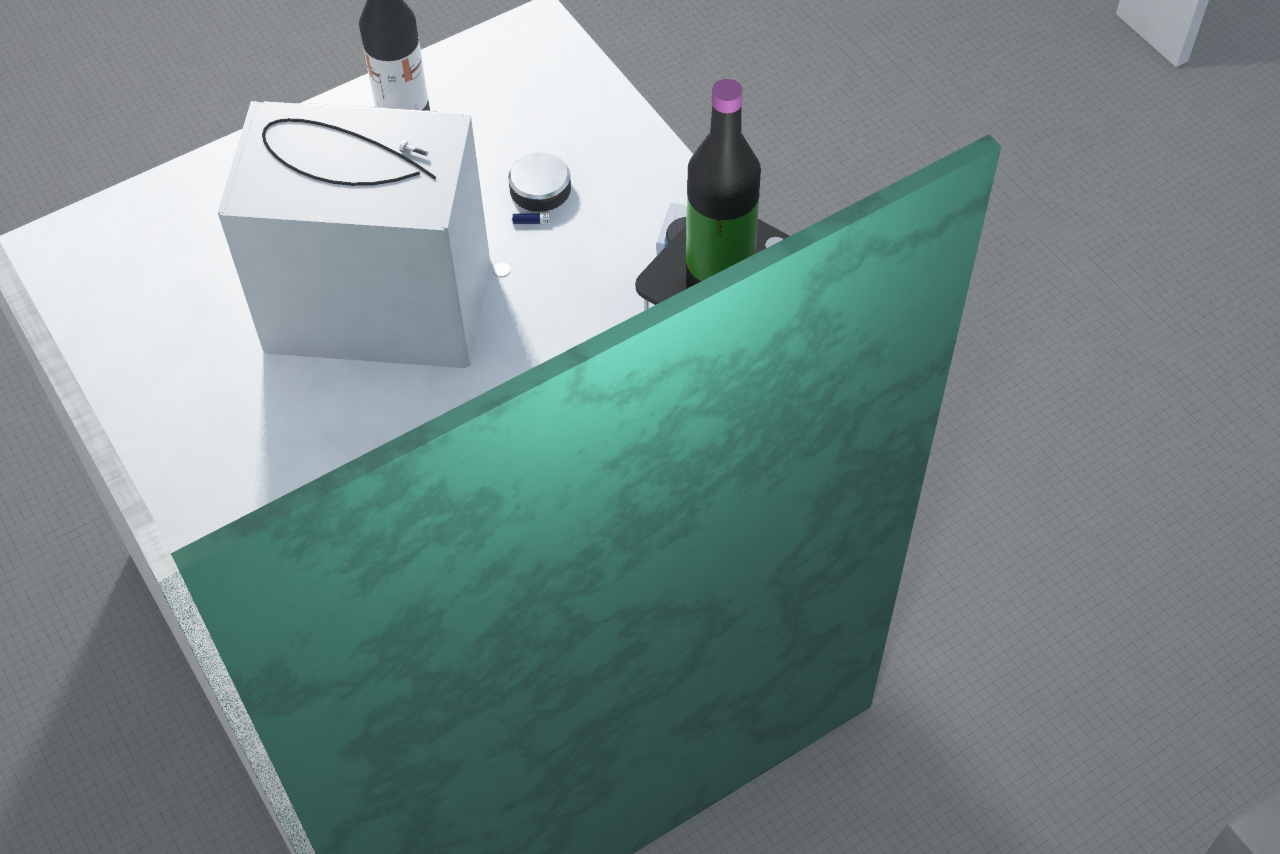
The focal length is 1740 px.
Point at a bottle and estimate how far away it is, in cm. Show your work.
Position in the image: (721, 191)
Opposite edges: (687, 183), (759, 184)
Size in the image = √((759 - 687)² + (184 - 183)²) = 72 px
True size ≈ 7.4 cm
Depth = focal length × true size / size in the image = 1740 × 7.4 / 72 = 178.8 cm
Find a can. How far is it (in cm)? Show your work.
Position in the image: (539, 182)
Opposite edges: (509, 182), (570, 182)
Size in the image = 570 - 509 = 61 px
True size ≈ 8.3 cm
Depth = focal length × true size / size in the image = 1740 × 8.3 / 61 = 236.8 cm
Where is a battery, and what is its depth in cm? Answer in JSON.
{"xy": [530, 218], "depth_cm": 236.3}
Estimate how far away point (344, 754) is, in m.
1.95
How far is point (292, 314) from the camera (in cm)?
218.1
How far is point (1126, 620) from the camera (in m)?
2.99
